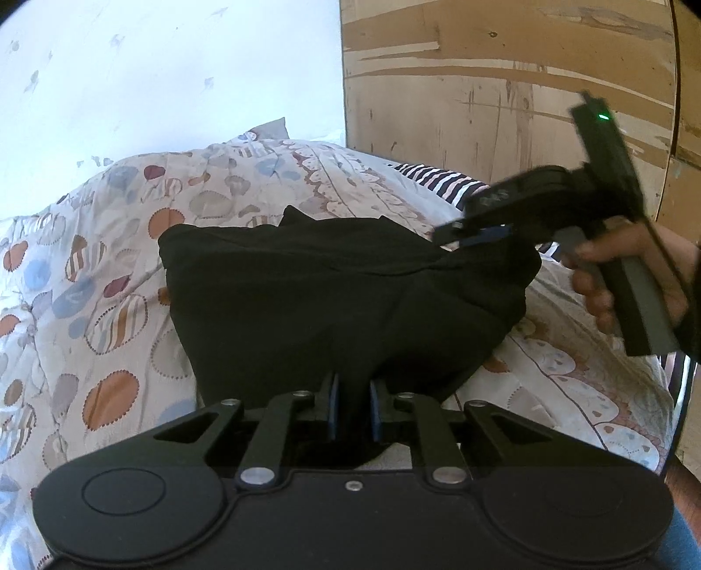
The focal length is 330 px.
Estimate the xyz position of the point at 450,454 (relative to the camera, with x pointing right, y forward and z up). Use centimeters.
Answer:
(2.2, 6.7, -3.5)

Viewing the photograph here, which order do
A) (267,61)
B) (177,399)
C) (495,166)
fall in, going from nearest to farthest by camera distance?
(177,399)
(495,166)
(267,61)

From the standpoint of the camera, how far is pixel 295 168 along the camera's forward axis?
0.559 meters

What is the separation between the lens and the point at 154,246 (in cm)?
37.9

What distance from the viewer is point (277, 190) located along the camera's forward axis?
52.0 cm

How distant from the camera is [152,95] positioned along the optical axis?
0.915 m

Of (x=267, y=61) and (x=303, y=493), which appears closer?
(x=303, y=493)

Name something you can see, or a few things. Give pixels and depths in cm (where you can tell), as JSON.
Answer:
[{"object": "wooden panel", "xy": [504, 88], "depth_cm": 66.4}, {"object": "small black garment", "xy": [333, 298]}, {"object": "patterned bedspread", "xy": [110, 272], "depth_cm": 33.6}]

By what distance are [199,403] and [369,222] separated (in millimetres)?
262

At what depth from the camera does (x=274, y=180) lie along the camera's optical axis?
0.538 metres

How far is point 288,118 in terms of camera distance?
1267mm

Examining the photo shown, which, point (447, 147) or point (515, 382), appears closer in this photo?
point (515, 382)

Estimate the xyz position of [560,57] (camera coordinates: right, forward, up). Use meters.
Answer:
(0.479, 0.483, 0.568)

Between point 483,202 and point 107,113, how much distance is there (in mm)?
1406

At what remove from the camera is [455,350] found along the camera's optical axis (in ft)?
0.629

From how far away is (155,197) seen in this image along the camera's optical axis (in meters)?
0.446

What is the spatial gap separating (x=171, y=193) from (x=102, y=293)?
0.226 m

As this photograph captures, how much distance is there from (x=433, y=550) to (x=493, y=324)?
0.631 ft
